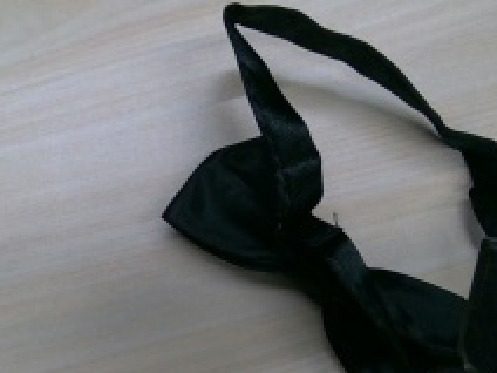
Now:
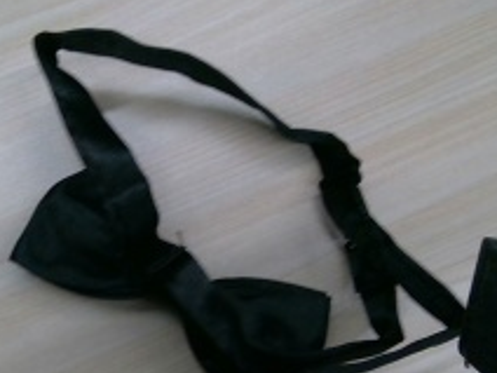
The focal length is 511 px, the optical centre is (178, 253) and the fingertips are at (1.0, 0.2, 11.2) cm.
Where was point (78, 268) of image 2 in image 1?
[226, 235]
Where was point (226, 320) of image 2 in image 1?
[377, 303]
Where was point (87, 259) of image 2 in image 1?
[235, 227]
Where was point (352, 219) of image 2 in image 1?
out of view
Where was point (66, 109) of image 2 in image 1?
[249, 78]
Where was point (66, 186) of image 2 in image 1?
[223, 155]
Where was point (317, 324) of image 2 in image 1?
[453, 325]
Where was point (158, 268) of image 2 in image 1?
[317, 243]
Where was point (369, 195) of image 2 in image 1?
out of view
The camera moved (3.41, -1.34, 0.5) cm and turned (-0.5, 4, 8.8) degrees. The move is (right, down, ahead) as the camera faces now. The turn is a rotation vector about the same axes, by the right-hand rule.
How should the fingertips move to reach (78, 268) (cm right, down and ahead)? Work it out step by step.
Same point in image 1: (226, 235)
Lens distortion: small
With the camera's turn undone = (226, 235) rotated by (0.5, -4, -8.8) degrees = (187, 226)
Shift in x = 187 - 78 = 109 px
Pixels from centre = 187 - 178 = 9 px
Depth = (focal length * move right - pixels from centre * move ahead) / shift = (511 * 3.41 - 9 * 0.5) / 109 = (1742.51 - 4.5) / 109 = 1738.01 / 109 = 15.9 cm
Right of the camera = (x - centre x) * depth / focal length = (78 - 178) * 15.9 / 511 = -3.1 cm
Down from the camera = (y - centre y) * depth / focal length = (268 - 253) * 15.9 / 511 = 0.5 cm
From the fingertips = (right, down, depth) - fingertips = (-3.1, 0.5, 15.9) - (1.0, 0.2, 11.2) = (-4.1, 0.3, 4.7) cm
If I closed now, would that point be between the fingertips? no
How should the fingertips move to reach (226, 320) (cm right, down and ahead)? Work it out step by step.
Same point in image 1: (377, 303)
Lens distortion: small
With the camera's turn undone = (377, 303) rotated by (0.5, -4, -8.8) degrees = (342, 270)
Shift in x = 342 - 226 = 116 px
Pixels from centre = 342 - 178 = 164 px
Depth = (focal length * move right - pixels from centre * move ahead) / shift = (511 * 3.41 - 164 * 0.5) / 116 = (1742.51 - 82) / 116 = 1660.51 / 116 = 14.3 cm
Right of the camera = (x - centre x) * depth / focal length = (226 - 178) * 14.3 / 511 = 1.3 cm
Down from the camera = (y - centre y) * depth / focal length = (320 - 253) * 14.3 / 511 = 1.9 cm
From the fingertips = (right, down, depth) - fingertips = (1.3, 1.9, 14.3) - (1.0, 0.2, 11.2) = (0.3, 1.7, 3.1) cm
If I closed now, would that point be between the fingertips? no
